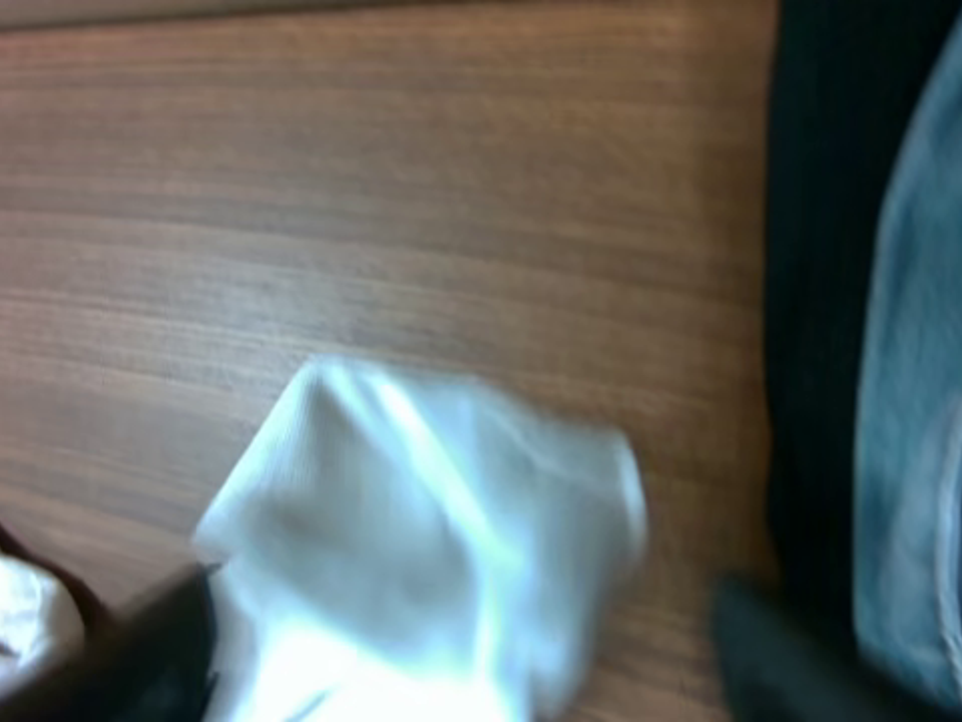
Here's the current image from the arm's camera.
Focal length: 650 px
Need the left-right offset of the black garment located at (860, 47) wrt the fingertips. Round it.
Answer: right by 10 cm
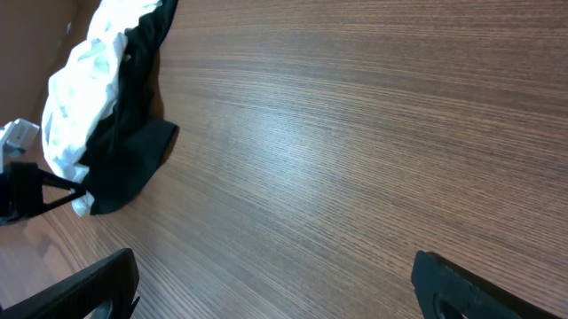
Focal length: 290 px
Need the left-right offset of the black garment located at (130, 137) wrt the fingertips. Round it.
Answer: left by 22 cm
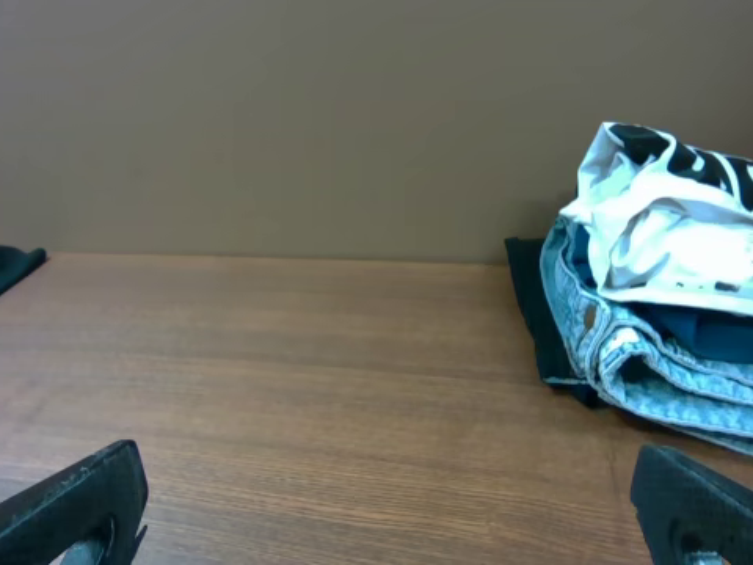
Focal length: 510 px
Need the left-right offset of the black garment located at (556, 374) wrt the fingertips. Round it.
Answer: right by 12 cm
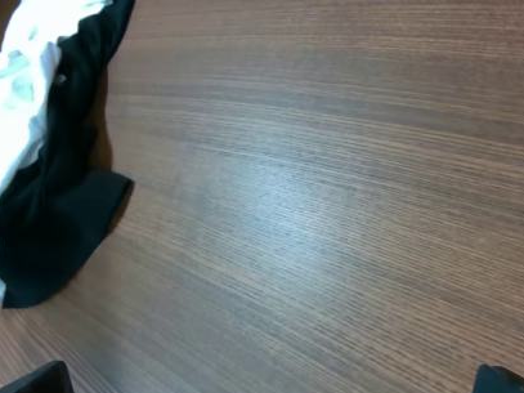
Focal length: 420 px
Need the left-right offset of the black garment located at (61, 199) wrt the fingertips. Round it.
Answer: left by 22 cm
